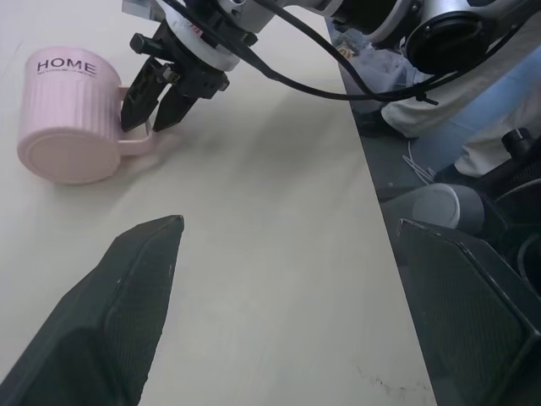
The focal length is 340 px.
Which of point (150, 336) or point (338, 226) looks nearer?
point (150, 336)

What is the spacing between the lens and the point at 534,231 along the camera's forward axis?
0.323 meters

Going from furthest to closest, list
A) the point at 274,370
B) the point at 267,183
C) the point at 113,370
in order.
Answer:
the point at 267,183 → the point at 274,370 → the point at 113,370

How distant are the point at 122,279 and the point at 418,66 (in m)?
0.301

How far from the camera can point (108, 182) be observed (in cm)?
29.5

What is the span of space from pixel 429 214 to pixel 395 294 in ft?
0.748

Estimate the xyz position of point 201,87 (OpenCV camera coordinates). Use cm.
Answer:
(-5.9, -10.0, 28.4)

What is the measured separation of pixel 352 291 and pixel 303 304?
0.130ft

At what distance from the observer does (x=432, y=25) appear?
0.850 ft

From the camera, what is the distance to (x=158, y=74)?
0.865 feet

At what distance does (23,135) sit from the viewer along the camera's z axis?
0.232 metres

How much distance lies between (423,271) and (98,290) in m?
0.076

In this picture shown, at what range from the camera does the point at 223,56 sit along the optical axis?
0.875 ft

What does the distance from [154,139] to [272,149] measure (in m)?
0.116

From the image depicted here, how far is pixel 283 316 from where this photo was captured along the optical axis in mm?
240

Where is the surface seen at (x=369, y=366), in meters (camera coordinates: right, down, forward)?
(0.068, 0.111, 0.225)

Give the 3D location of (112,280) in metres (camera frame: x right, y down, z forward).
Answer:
(-0.030, 0.015, 0.064)

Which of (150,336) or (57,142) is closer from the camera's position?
(150,336)

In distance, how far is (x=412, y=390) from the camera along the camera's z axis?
8.58 inches

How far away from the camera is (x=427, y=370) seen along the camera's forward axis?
22.8 cm

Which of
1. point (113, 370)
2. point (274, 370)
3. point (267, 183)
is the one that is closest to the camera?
point (113, 370)

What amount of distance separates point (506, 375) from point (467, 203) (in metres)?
0.409
